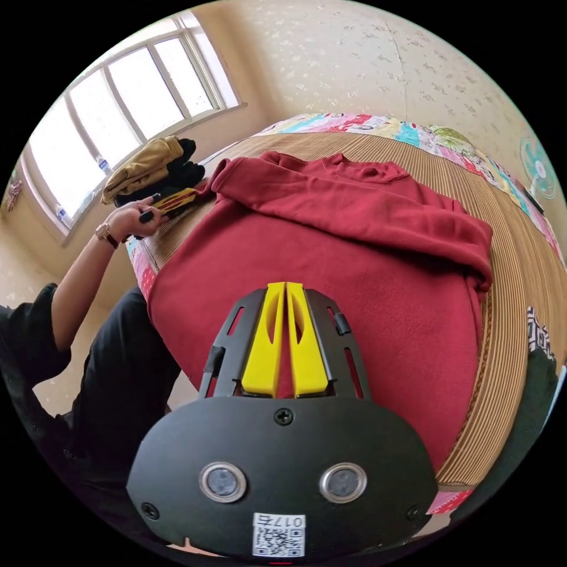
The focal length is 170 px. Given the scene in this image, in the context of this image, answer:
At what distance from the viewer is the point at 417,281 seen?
160 mm

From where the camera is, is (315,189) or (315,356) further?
(315,189)

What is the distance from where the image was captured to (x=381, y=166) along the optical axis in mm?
284

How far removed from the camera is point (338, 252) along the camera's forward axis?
0.204 metres

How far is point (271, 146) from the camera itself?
1.819 feet

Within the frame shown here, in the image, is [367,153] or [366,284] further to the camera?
[367,153]

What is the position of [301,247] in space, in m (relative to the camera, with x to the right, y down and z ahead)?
(0.024, -0.058, 0.220)

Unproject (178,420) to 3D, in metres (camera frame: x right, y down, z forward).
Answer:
(-0.036, 0.044, 0.039)

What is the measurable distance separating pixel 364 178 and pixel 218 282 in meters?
0.341

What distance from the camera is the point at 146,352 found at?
270 mm

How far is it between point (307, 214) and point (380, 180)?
0.190 m

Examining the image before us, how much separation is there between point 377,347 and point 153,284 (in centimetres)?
37.0

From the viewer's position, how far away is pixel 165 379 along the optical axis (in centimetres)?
29.5

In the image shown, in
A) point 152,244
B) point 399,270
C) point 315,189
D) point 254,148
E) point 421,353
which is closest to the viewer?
point 421,353

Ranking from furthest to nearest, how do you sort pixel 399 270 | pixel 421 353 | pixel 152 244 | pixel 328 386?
pixel 152 244, pixel 399 270, pixel 421 353, pixel 328 386

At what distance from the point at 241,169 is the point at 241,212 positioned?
0.305ft

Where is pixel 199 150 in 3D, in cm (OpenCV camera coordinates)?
(-74.1, -122.4, 103.2)

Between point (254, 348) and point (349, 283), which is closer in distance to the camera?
point (254, 348)

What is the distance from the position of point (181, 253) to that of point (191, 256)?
28 mm

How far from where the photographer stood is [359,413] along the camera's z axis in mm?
44

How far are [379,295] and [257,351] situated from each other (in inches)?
5.94

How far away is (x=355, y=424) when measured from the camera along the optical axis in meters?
0.041

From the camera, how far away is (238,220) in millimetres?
280
